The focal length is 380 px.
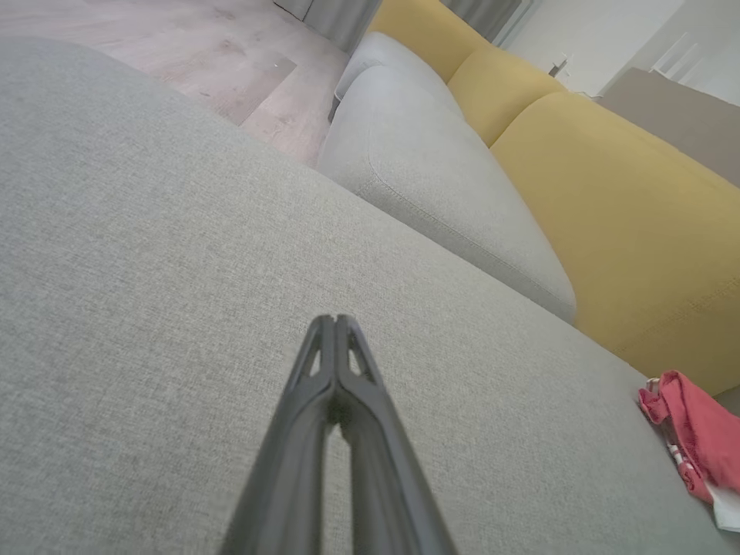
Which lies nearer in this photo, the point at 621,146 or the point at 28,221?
the point at 28,221

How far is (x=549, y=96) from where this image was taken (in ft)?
4.856

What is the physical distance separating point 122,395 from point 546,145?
1.433 m

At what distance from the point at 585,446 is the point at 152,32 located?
1.724 metres

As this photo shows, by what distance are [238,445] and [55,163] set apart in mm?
194

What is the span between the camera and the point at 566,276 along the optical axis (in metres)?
0.858

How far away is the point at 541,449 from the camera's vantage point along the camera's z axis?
0.913 feet

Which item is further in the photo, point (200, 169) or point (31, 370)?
point (200, 169)

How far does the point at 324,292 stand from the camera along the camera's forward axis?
0.254 meters

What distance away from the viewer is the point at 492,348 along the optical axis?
33.3 centimetres

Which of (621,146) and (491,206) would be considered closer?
(491,206)

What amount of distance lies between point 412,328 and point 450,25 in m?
2.784

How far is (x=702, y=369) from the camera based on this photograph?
757 mm

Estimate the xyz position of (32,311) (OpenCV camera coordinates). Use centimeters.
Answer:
(-14.2, 1.4, 14.2)

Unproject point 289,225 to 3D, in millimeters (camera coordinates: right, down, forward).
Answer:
(-63, -40, 289)

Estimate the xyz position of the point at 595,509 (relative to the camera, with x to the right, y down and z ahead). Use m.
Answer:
(0.161, 0.166, 0.270)

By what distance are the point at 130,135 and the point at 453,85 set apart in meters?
2.534

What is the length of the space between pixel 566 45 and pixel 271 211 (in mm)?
2532

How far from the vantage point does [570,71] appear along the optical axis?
79.59 inches

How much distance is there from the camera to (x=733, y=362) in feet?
2.448

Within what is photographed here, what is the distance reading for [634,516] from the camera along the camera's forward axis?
29.4 centimetres

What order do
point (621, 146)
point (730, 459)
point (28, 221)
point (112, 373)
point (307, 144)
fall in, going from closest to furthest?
point (112, 373)
point (28, 221)
point (730, 459)
point (621, 146)
point (307, 144)

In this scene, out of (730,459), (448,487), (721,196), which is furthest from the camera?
(721,196)
